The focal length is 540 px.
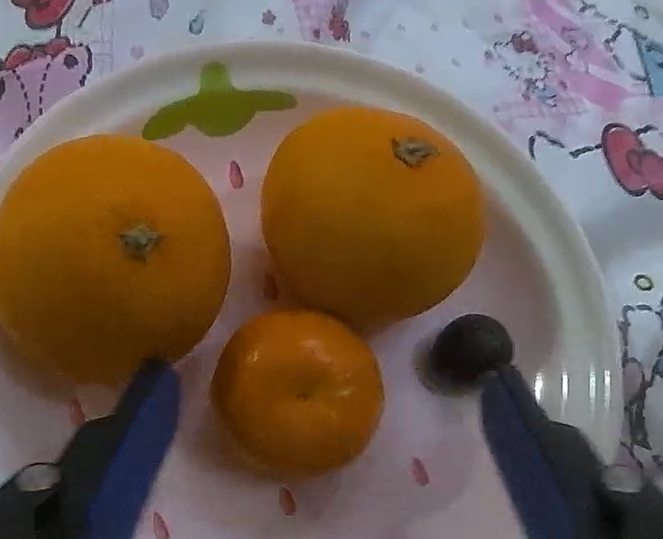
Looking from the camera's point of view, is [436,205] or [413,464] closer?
[436,205]

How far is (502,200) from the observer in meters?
0.172

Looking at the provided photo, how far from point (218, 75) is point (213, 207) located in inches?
2.35

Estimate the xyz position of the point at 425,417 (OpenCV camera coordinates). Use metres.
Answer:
(0.029, 0.045, 0.157)

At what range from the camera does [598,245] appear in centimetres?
17.8

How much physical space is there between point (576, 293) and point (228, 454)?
0.383 feet

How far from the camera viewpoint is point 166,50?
157 millimetres

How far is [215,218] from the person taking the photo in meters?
0.130

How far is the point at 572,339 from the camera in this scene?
15.5cm

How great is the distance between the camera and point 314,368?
0.406ft

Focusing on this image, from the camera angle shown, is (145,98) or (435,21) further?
(435,21)

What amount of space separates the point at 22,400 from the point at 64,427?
14 mm

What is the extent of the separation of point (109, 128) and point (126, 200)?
5.5cm

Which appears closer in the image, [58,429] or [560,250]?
[58,429]

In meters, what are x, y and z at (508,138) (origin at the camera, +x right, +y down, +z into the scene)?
(0.060, -0.044, 0.171)

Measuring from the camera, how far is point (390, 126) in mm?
132

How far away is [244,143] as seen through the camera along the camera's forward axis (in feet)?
0.560

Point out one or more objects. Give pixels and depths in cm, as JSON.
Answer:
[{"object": "dark grape", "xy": [470, 351], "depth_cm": 15.5}, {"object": "white plate", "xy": [577, 277], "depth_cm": 16.0}, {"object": "small mandarin", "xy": [297, 391], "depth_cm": 12.2}]
